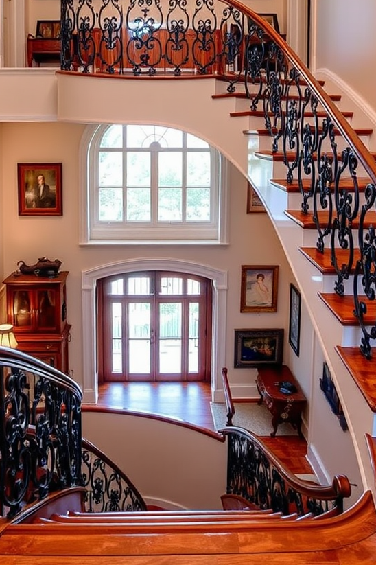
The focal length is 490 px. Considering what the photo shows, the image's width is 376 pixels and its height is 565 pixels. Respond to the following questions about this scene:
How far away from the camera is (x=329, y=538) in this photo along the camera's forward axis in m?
2.11

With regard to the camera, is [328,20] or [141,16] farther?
[141,16]

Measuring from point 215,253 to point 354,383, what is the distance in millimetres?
5055

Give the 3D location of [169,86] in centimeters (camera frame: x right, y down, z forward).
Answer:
(-17, -190, 445)

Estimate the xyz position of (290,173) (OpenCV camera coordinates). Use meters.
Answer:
(0.71, -0.77, 3.35)

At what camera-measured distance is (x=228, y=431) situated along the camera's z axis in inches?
188

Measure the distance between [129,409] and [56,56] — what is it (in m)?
4.93

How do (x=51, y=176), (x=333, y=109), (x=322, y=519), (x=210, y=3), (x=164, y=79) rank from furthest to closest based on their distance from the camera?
1. (x=51, y=176)
2. (x=210, y=3)
3. (x=164, y=79)
4. (x=333, y=109)
5. (x=322, y=519)

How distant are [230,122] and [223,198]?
9.63ft

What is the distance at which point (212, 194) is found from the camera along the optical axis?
7.40 meters

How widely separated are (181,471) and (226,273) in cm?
272

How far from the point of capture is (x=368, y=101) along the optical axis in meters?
4.27

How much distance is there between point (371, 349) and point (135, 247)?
507 cm

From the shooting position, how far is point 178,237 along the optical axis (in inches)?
294

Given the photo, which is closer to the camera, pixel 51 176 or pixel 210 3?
pixel 210 3

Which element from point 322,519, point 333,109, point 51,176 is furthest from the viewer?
point 51,176

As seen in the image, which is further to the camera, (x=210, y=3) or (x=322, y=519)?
(x=210, y=3)

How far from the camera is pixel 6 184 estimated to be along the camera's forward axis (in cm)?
670

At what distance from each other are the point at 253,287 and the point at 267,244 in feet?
2.32

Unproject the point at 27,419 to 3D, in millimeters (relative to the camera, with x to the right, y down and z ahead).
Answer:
(-796, 653, 2496)

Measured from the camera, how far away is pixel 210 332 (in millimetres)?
7986

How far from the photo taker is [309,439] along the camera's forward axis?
22.1 ft

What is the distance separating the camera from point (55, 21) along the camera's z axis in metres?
6.35
